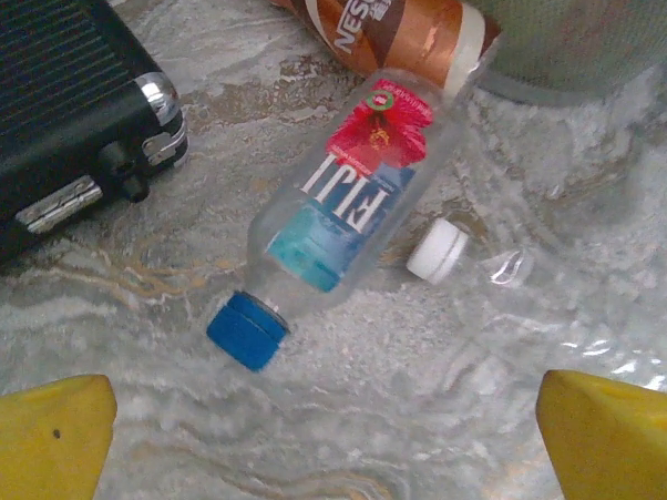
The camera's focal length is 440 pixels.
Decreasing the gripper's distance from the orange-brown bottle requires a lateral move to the right.
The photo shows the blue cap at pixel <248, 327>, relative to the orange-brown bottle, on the left.
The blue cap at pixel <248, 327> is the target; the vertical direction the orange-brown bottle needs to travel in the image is down.
